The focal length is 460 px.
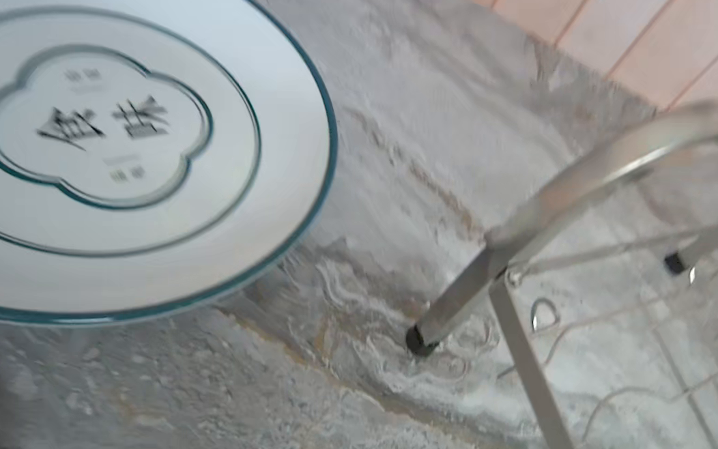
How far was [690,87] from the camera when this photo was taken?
1.408 ft

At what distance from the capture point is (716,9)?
1.245 ft

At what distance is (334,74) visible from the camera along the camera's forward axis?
31.1 cm

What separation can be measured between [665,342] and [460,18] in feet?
0.938

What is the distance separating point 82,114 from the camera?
24.2 cm

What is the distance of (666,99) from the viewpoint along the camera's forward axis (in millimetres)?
444

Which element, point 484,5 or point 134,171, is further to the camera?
point 484,5

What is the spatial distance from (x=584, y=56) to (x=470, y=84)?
17.6cm

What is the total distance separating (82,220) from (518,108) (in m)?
0.288

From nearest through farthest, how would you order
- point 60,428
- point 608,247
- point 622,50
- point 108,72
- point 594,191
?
point 594,191 < point 60,428 < point 108,72 < point 608,247 < point 622,50

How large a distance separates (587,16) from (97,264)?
429 millimetres

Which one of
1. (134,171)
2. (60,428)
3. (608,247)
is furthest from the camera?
(608,247)

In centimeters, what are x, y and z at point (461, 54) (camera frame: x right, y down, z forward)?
(8.3, -12.3, 36.4)

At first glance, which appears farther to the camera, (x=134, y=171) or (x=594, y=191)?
(x=134, y=171)

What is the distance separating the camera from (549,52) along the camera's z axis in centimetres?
41.0

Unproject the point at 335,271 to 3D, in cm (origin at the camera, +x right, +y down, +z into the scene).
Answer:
(-1.0, 2.4, 23.9)

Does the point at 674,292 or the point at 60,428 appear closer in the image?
the point at 60,428

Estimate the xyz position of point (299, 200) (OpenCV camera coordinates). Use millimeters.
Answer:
(-26, -10, 231)

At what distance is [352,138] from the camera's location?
0.288m

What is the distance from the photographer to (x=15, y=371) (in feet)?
0.610

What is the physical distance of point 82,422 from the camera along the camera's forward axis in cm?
18.2

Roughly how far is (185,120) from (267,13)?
0.076 m
